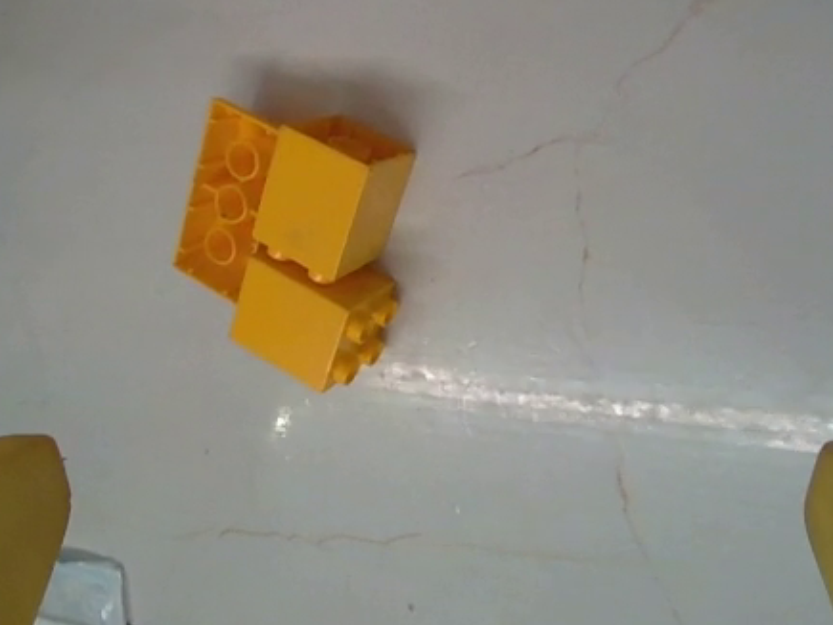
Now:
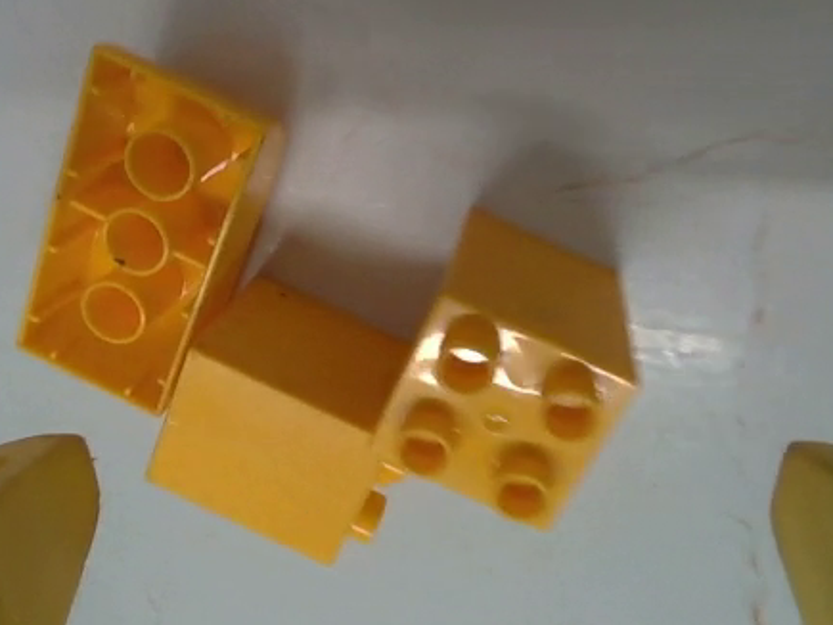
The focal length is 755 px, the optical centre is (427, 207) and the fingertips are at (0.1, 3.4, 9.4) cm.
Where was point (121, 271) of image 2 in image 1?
[224, 221]
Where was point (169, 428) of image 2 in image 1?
[238, 304]
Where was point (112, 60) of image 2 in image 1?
[221, 105]
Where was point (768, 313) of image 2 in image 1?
[591, 253]
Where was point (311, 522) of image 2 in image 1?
[311, 361]
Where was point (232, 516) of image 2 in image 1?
[271, 359]
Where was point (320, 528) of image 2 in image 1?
[317, 364]
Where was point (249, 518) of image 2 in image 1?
[280, 359]
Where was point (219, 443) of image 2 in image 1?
[263, 313]
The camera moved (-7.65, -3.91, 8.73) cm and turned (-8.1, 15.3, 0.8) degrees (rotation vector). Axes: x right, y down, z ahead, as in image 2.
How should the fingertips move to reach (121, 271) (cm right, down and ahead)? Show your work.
Match in image 1: (224, 221)
Lens distortion: small
With the camera's turn undone = (224, 221) rotated by (8.1, -15.3, -0.8) degrees = (-19, 113)
Parallax in y = 113 − 271 = -158 px
Pixels from centre = 113 − 207 = -94 px
Depth = (focal length × move down − pixels from centre × move ahead) / parallax = (755 × (-3.91) − (-94) × 8.73) / (-158) = (-2952.05 − (-820.62)) / (-158) = -2131.43 / (-158) = 13.5 cm
Right of the camera = (x − centre x) × depth / focal length = (121 − 427) × 13.5 / 755 = -5.5 cm
Down from the camera = (y − centre y) × depth / focal length = (271 − 207) × 13.5 / 755 = 1.1 cm
Offset = (right, down, depth) − fingertips = (-5.5, 1.1, 13.5) − (0.1, 3.4, 9.4) = (-5.6, -2.3, 4.1) cm
Between the fingers? no
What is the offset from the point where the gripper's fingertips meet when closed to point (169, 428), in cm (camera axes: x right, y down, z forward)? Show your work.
Match in image 1: (238, 304)
Lens distortion: small
With the camera's turn undone = (238, 304) rotated by (8.1, -15.3, -0.8) degrees = (6, 205)
Parallax in y = 205 − 428 = -223 px
Pixels from centre = 205 − 207 = -2 px
Depth = (focal length × move down − pixels from centre × move ahead) / parallax = (755 × (-3.91) − (-2) × 8.73) / (-223) = (-2952.05 − (-17.46)) / (-223) = -2934.59 / (-223) = 13.2 cm
Right of the camera = (x − centre x) × depth / focal length = (169 − 427) × 13.2 / 755 = -4.5 cm
Down from the camera = (y − centre y) × depth / focal length = (428 − 207) × 13.2 / 755 = 3.9 cm
Offset = (right, down, depth) − fingertips = (-4.5, 3.9, 13.2) − (0.1, 3.4, 9.4) = (-4.6, 0.5, 3.8) cm
Between the fingers? no
